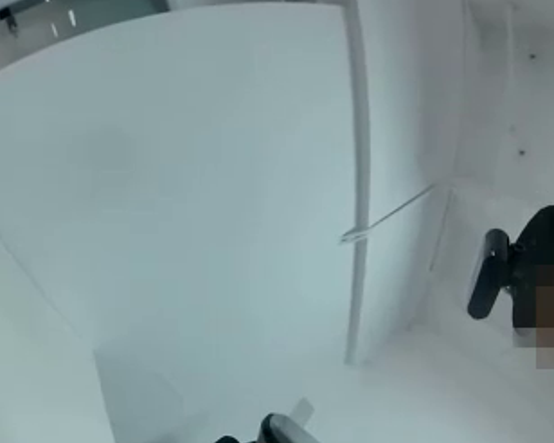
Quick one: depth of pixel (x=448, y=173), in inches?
It's about 79.6 inches away.
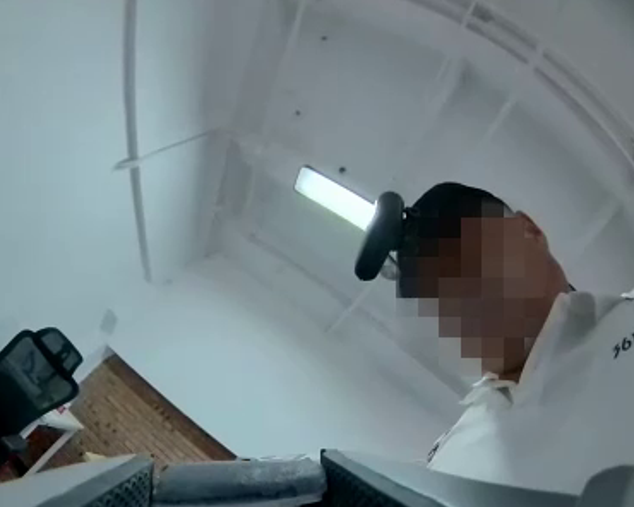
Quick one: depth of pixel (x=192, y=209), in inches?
It's about 95.8 inches away.
